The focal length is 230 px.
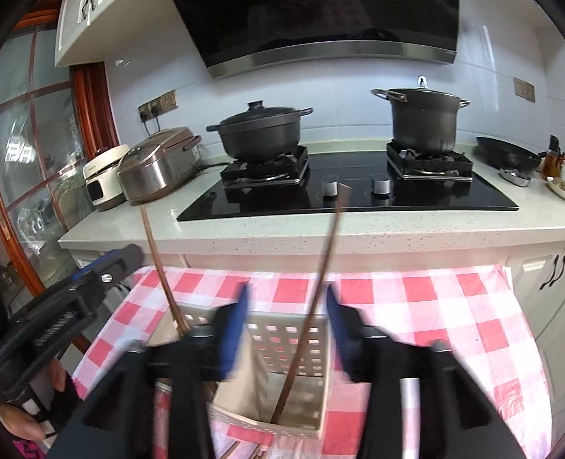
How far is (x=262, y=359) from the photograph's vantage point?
0.691ft

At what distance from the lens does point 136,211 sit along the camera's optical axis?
65.0 cm

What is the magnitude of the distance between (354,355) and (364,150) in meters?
0.799

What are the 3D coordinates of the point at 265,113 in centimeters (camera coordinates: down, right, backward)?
(-28.9, -4.3, -51.3)

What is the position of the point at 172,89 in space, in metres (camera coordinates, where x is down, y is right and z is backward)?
(-0.643, -0.503, -0.809)

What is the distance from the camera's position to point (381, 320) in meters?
0.296

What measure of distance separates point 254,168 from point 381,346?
555 mm

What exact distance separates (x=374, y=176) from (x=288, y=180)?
21.4 centimetres

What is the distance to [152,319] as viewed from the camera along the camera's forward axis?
364mm

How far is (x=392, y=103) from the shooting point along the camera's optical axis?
0.481m

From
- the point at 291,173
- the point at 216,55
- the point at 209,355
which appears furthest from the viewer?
the point at 216,55

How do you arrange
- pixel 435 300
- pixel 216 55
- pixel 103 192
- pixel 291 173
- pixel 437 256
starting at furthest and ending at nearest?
pixel 103 192 > pixel 216 55 > pixel 291 173 > pixel 437 256 > pixel 435 300

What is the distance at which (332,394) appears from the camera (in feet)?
0.709

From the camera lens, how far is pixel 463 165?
420mm

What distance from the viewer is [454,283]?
1.020 ft

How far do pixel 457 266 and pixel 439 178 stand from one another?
0.235 metres

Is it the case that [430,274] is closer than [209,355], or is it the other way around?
[209,355]

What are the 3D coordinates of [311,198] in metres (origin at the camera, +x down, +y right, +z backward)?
(-0.065, 0.059, -0.467)

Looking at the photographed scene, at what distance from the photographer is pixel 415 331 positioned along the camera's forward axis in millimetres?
263

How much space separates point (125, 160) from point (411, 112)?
2.897ft

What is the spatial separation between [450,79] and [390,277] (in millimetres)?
849

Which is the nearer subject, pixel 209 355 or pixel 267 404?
pixel 209 355

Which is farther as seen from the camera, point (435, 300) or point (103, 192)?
point (103, 192)
